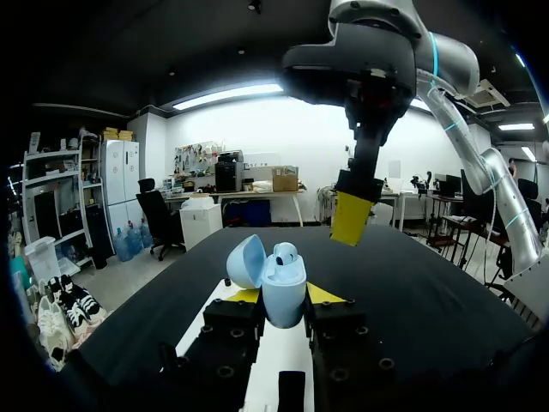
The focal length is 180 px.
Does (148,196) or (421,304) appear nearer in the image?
(421,304)

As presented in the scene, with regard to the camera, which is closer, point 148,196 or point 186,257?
point 186,257

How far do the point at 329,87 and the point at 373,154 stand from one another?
6.0 centimetres

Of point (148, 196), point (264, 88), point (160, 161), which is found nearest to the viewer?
point (148, 196)

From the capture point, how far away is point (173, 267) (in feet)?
1.186

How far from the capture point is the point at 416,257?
1.202 feet

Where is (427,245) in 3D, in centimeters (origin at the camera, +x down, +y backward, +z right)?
(43.6, -211.3, 212.6)

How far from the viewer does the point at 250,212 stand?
279.0cm

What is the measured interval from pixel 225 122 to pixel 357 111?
11.512ft

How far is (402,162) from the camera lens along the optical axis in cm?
271.9

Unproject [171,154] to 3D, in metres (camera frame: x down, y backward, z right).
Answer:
(-1.305, -3.083, -2.414)

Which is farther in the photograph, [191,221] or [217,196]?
[217,196]

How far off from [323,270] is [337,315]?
30.4 centimetres

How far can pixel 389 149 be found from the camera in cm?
271.0

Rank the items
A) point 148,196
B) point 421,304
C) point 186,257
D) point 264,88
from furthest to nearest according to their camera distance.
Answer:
point 264,88 → point 148,196 → point 186,257 → point 421,304

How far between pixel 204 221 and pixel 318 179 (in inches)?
75.46

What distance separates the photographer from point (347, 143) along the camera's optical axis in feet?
9.196

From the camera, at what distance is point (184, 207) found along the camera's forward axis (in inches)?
80.89

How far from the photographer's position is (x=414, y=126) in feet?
8.430

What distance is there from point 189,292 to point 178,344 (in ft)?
0.440

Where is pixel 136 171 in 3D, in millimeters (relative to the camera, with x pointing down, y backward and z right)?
(-839, -2433, -2800)

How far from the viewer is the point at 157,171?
2.902m

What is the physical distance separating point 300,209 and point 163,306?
2930mm
